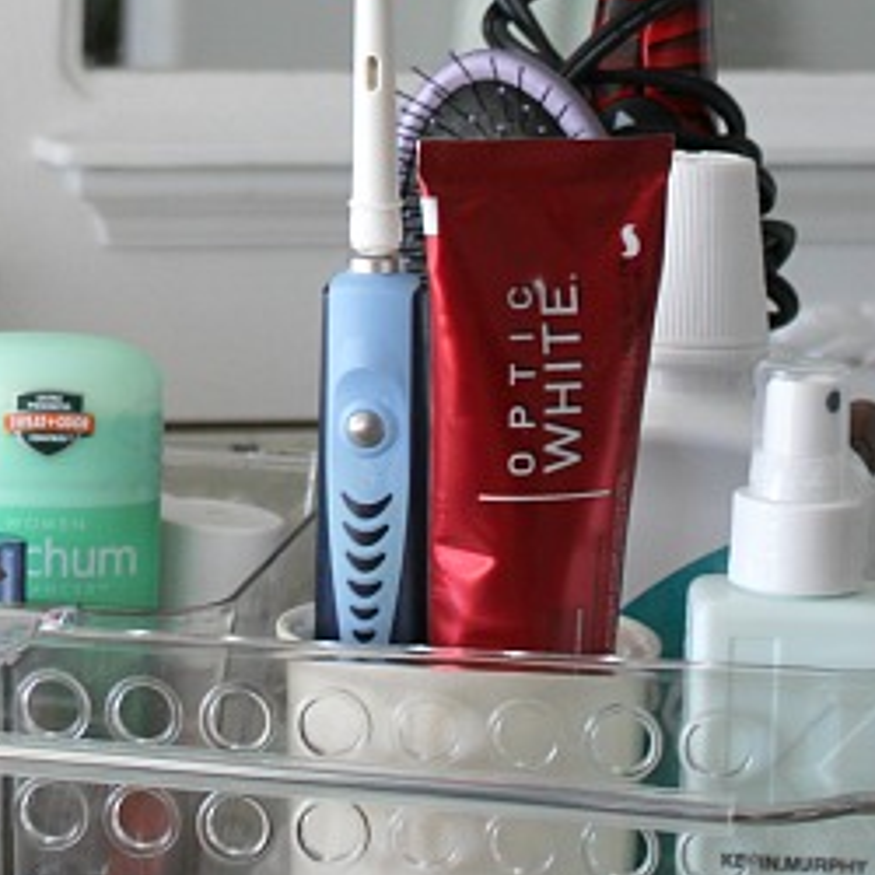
Prompt: How far is the red toothpaste tube from me, looking through this camera?
[A] 103.3 centimeters
[B] 47.5 centimeters
Response: [A] 103.3 centimeters

Prompt: I'd like to know the distance between the electric toothbrush at pixel (x=376, y=355) and the red toothpaste tube at pixel (x=537, y=379).
[A] 2.0 centimeters
[B] 2.8 centimeters
[C] 4.1 centimeters
Response: [C] 4.1 centimeters

